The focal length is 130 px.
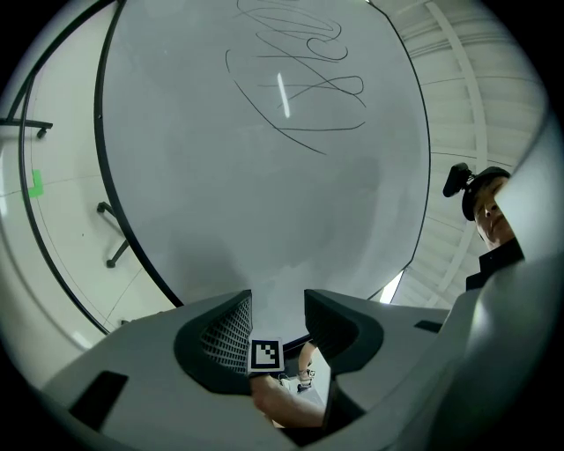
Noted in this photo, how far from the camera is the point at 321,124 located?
0.18 meters

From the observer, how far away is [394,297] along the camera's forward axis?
1453mm

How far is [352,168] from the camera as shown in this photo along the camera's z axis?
22.4 cm
